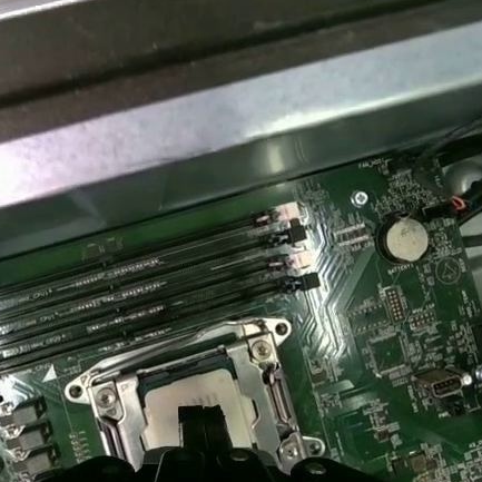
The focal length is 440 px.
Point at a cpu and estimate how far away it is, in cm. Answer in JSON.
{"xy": [157, 409], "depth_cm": 18.6}
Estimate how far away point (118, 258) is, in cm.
19.2
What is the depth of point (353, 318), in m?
0.20
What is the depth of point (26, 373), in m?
0.19
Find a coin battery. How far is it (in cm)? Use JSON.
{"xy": [402, 238], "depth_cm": 19.8}
